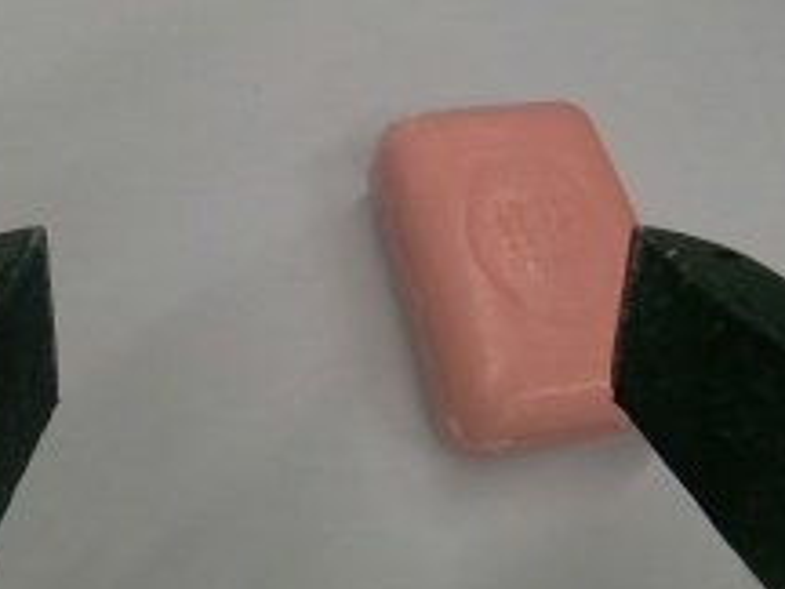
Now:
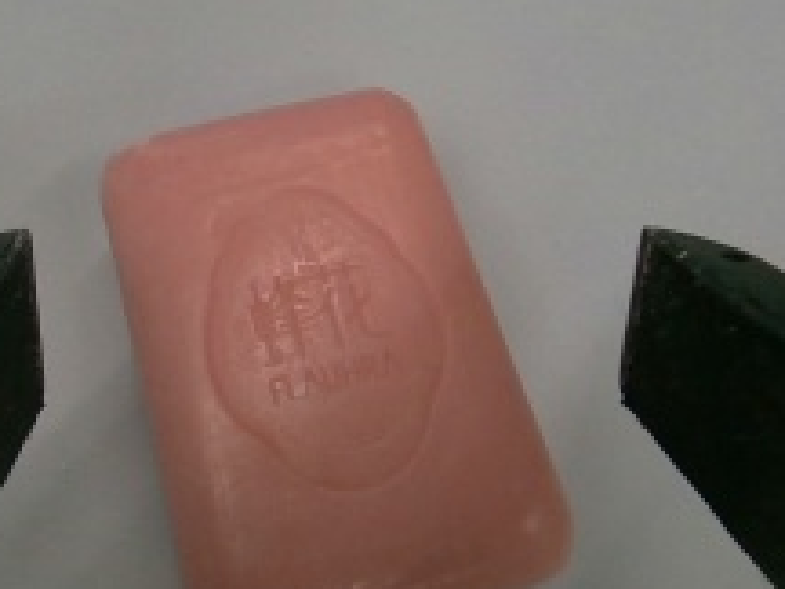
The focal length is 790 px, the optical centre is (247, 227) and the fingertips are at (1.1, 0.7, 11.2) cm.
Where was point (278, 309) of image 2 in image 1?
[514, 219]
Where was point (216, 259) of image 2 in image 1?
[471, 187]
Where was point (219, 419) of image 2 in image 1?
[480, 278]
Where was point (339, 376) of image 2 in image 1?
[556, 260]
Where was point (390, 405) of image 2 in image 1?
[590, 281]
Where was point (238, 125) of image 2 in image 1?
[477, 111]
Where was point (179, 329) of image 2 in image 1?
[449, 224]
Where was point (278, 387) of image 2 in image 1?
[517, 263]
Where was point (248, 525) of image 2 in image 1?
[503, 342]
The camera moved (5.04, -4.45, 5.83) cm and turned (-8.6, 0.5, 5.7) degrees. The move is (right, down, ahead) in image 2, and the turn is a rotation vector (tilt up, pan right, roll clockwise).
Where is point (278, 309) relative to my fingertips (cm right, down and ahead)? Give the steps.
In image 1: (514, 219)
Lens distortion: small
Without the rotation = (514, 219) rotated by (8.6, -0.5, -5.7) degrees = (502, 73)
Shift in y = 73 - 309 = -236 px
Pixels from centre = 73 - 227 = -154 px
Depth = (focal length * move down - pixels from centre * move ahead) / shift = (790 * (-4.45) - (-154) * 5.83) / (-236) = (-3515.5 - (-897.82)) / (-236) = -2617.68 / (-236) = 11.1 cm
Right of the camera = (x - centre x) * depth / focal length = (278 - 247) * 11.1 / 790 = 0.4 cm
Down from the camera = (y - centre y) * depth / focal length = (309 - 227) * 11.1 / 790 = 1.2 cm
From the fingertips = (right, down, depth) - fingertips = (0.4, 1.2, 11.1) - (1.1, 0.7, 11.2) = (-0.7, 0.5, -0.1) cm
Between the fingers? yes
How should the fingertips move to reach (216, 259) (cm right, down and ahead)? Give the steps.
In image 1: (471, 187)
Lens distortion: small
Without the rotation = (471, 187) rotated by (8.6, -0.5, -5.7) degrees = (457, 44)
Shift in x = 457 - 216 = 241 px
Pixels from centre = 457 - 247 = 210 px
Depth = (focal length * move right - pixels from centre * move ahead) / shift = (790 * 5.04 - 210 * 5.83) / 241 = (3981.6 - 1224.3) / 241 = 2757.3 / 241 = 11.4 cm
Right of the camera = (x - centre x) * depth / focal length = (216 - 247) * 11.4 / 790 = -0.4 cm
Down from the camera = (y - centre y) * depth / focal length = (259 - 227) * 11.4 / 790 = 0.5 cm
From the fingertips = (right, down, depth) - fingertips = (-0.4, 0.5, 11.4) - (1.1, 0.7, 11.2) = (-1.5, -0.2, 0.2) cm
Between the fingers? yes
